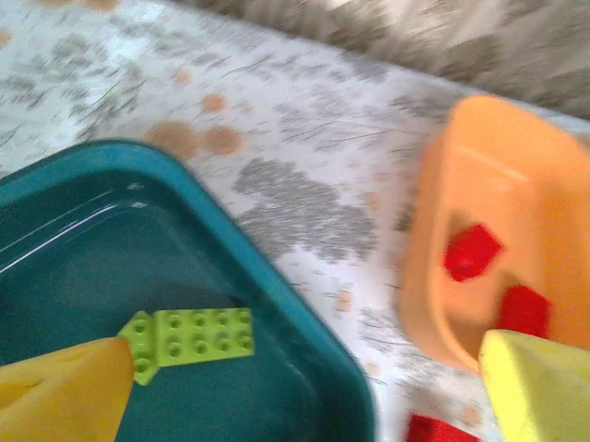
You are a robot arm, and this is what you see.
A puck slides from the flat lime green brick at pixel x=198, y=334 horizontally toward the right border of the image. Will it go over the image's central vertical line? Yes.
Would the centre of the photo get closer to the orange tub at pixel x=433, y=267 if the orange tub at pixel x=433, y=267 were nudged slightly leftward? Yes.
